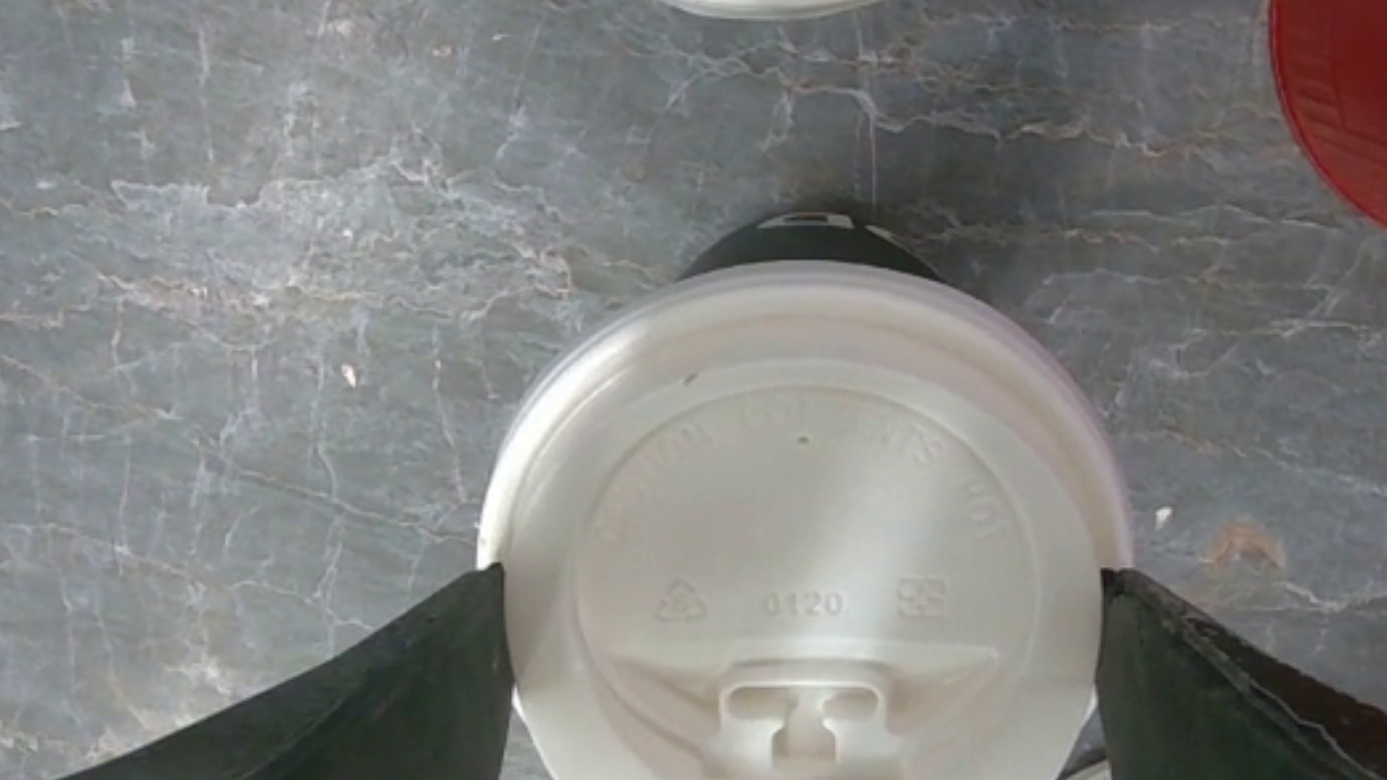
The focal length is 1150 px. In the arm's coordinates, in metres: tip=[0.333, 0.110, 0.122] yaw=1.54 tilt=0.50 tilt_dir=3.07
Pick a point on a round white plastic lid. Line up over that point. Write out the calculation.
Round white plastic lid: at (802, 526)
Spot straight below the gripper: (804, 594)
Offset right in the image: about 0.001 m
Offset up in the image: about 0.011 m
Image right, in the arm's axes = (cos(yaw), sin(yaw)) = (cos(1.54), sin(1.54)) = (0.031, 1.000)
Image up, in the arm's axes = (-sin(yaw), cos(yaw)) = (-1.000, 0.031)
Move = offset right * image right + offset up * image up = 0.001 * (0.031, 1.000) + 0.011 * (-1.000, 0.031) = (-0.011, 0.001) m
New position = tip + move = (0.333, 0.110) + (-0.011, 0.001) = (0.322, 0.111) m
Length of the move = sqrt((-0.011)^2 + 0.001^2) = 0.011 m
Lined up to begin with (within 0.02 m)? 0.011 < 0.02, so yes
